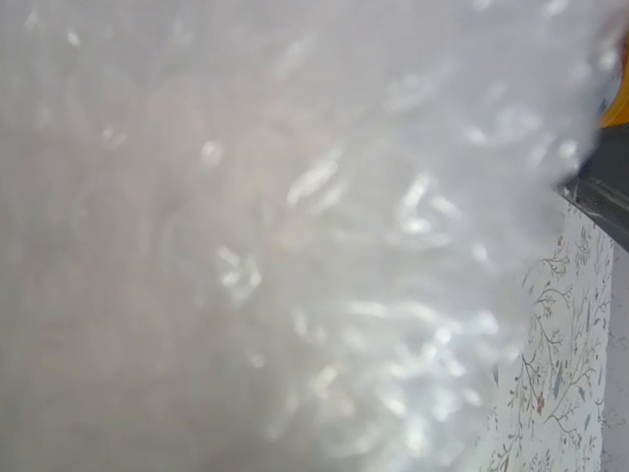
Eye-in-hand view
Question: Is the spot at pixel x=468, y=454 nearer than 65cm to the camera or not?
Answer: yes

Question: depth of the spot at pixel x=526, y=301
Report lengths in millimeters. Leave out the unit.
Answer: 333

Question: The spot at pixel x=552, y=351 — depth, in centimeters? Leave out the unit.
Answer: 45.2

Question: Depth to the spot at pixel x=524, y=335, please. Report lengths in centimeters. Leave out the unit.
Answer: 35.0

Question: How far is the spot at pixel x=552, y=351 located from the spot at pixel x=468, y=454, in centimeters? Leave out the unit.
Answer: 20.3

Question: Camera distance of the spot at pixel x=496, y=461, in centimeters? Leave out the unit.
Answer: 35.8

